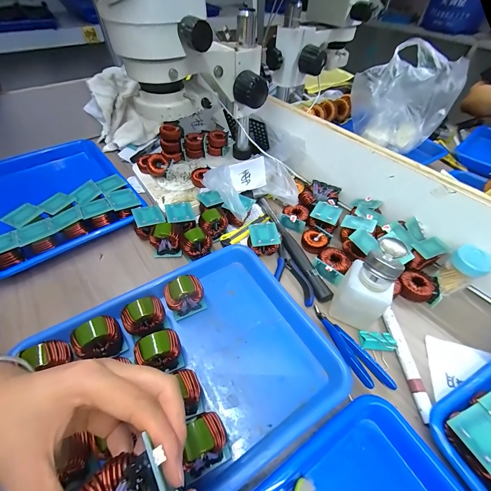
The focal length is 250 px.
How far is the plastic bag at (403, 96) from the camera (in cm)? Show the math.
Opposite edges: (425, 40), (379, 145)
Physical span ~ 26.4 cm
Span in the image = sqrt((425 - 379)**2 + (145 - 40)**2) = 115 px
Distance from the camera = focal length * physical span / span in the image = 250 * 26.4 / 115 = 57.4 cm
